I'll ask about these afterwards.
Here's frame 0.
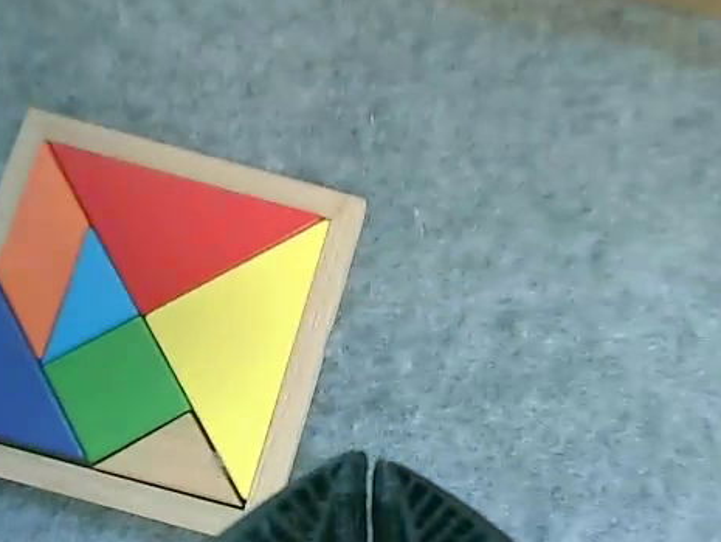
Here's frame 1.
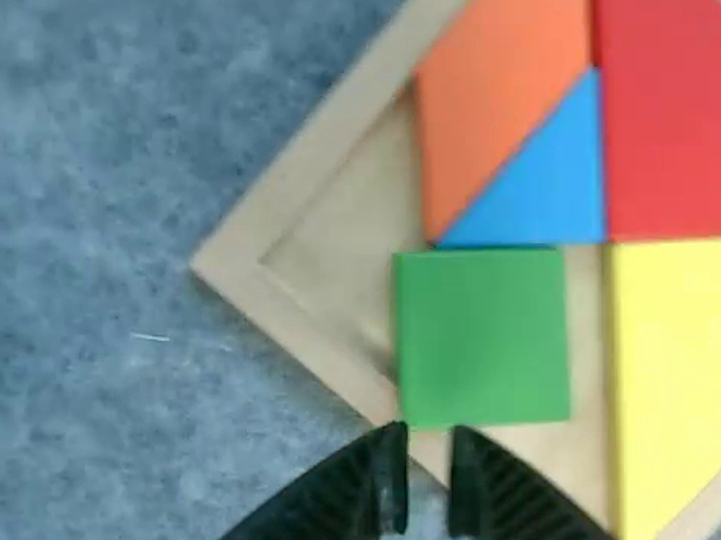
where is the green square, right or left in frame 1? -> right
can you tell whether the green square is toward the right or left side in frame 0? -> left
